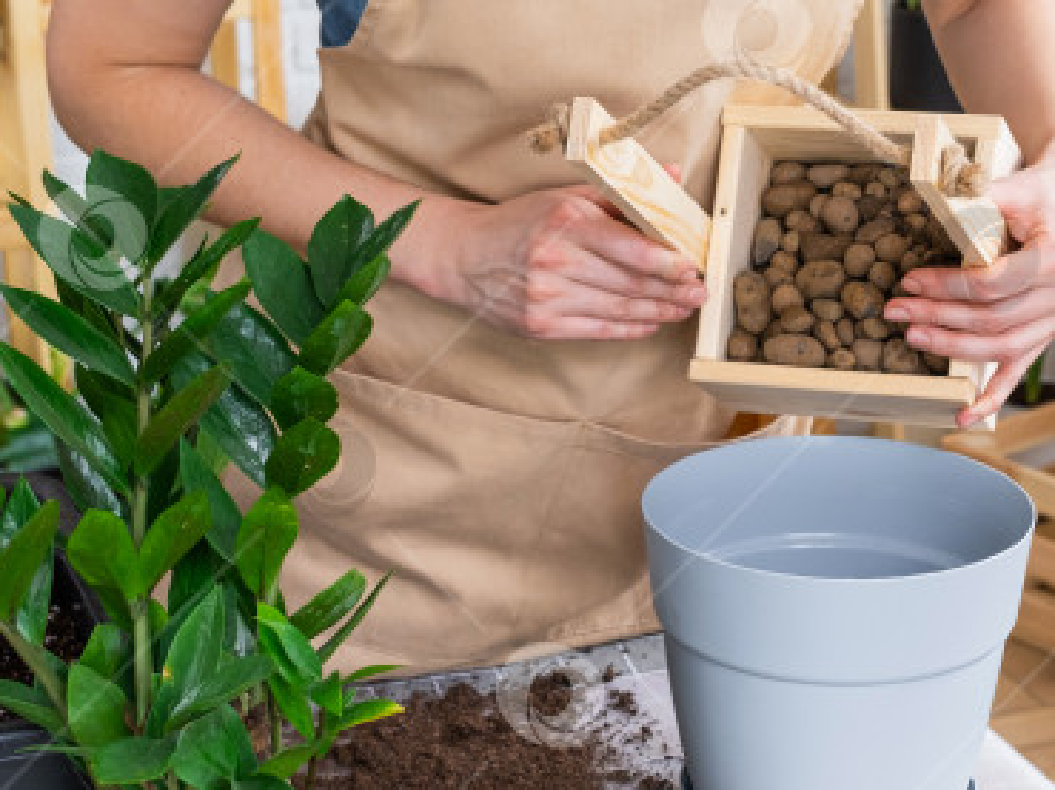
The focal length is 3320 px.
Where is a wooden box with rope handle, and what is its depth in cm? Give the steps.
Position in the image: (739, 209)
Endpoints: (557, 112), (990, 369)
Apparent span = sqrt((990 - 557)^2 + (369 - 112)^2) = 504 px
Real span: about 28.7 cm
Depth = focal length * real span / apparent span = 3320 * 28.7 / 504 = 189.1 cm
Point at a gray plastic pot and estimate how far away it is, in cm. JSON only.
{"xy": [834, 631], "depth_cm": 167.9}
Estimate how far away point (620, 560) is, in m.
2.15
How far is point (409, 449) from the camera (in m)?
2.12
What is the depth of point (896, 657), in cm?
169.0
